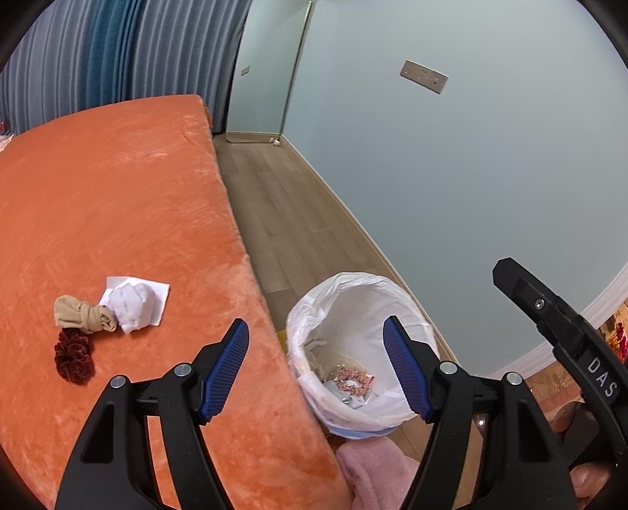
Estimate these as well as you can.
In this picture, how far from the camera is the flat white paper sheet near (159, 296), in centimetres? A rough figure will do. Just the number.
31
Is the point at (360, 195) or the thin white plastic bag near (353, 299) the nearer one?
thin white plastic bag near (353, 299)
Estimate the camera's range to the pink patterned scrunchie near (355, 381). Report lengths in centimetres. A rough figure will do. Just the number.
47
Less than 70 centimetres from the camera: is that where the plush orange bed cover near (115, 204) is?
yes
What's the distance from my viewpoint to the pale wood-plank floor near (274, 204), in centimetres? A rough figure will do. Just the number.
136
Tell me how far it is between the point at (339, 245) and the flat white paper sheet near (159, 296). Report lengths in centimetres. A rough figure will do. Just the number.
104
